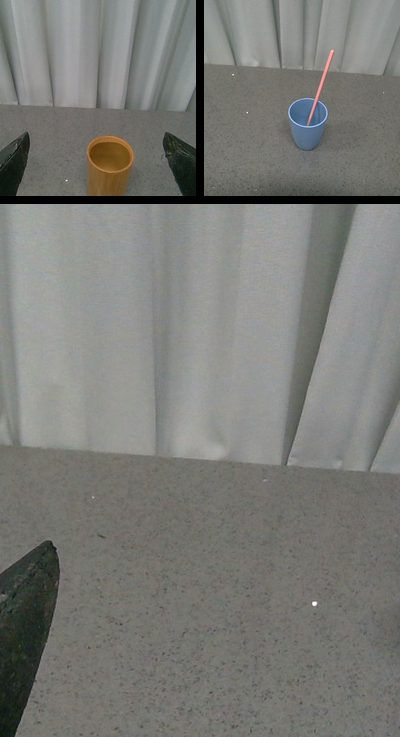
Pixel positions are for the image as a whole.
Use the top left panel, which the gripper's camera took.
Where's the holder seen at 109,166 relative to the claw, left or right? Right.
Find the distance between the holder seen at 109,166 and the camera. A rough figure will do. Around 34 cm.
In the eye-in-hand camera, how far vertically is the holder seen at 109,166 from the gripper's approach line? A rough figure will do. Down: 22 cm.
